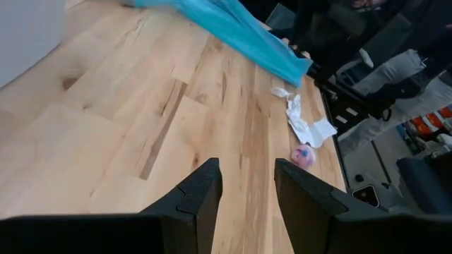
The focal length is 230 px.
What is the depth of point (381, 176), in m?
2.320
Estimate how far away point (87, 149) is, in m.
0.250
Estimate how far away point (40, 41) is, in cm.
27.1
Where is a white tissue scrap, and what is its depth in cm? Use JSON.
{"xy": [313, 134], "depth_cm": 49.1}
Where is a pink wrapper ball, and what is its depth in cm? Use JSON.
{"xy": [304, 154], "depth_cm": 40.6}
